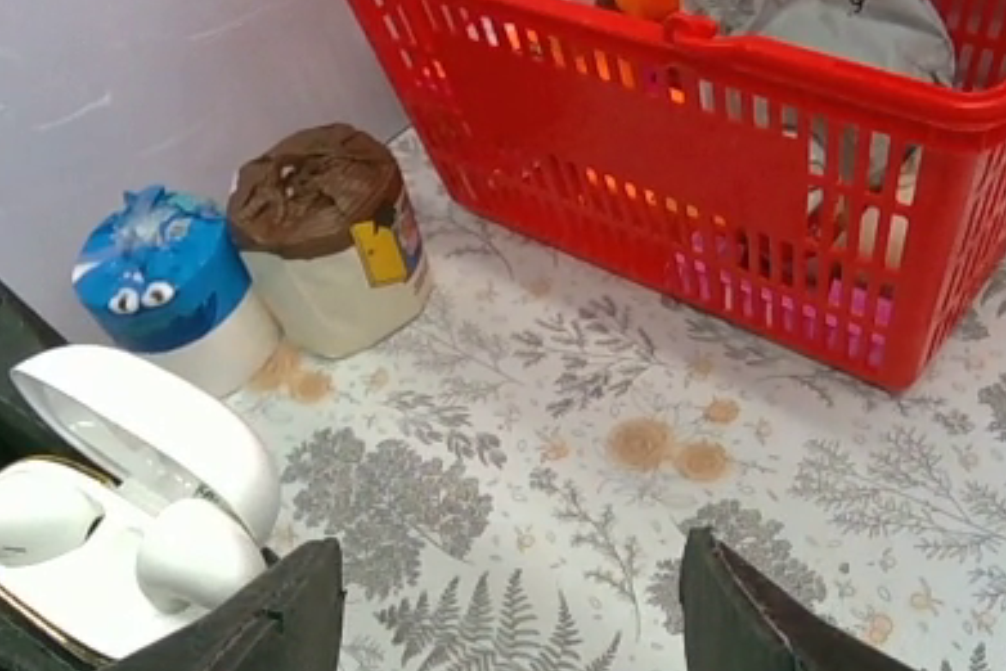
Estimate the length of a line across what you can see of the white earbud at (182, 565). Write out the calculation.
Actual size ≈ 1.7 cm
Endpoints: (146, 596), (235, 522)
Size in pixels = √((235 - 146)² + (596 - 522)²) = 116 px
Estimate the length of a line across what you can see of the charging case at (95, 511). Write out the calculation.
Actual size ≈ 4.2 cm
Endpoints: (23, 609), (191, 385)
Size in pixels = √((191 - 23)² + (609 - 385)²) = 280 px
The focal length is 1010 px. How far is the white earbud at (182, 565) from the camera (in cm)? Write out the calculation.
Depth = focal length × actual size / size in pixels = 1010 × 1.7 / 116 = 14.8 cm
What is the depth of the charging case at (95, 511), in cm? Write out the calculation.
Depth = focal length × actual size / size in pixels = 1010 × 4.2 / 280 = 15.2 cm
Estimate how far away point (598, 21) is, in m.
0.492
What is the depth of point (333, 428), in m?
0.687
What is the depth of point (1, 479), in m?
0.159
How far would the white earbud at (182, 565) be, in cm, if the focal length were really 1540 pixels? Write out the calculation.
Depth = focal length × actual size / size in pixels = 1540 × 1.7 / 116 = 22.6 cm
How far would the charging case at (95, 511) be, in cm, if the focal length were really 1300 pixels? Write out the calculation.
Depth = focal length × actual size / size in pixels = 1300 × 4.2 / 280 = 19.5 cm
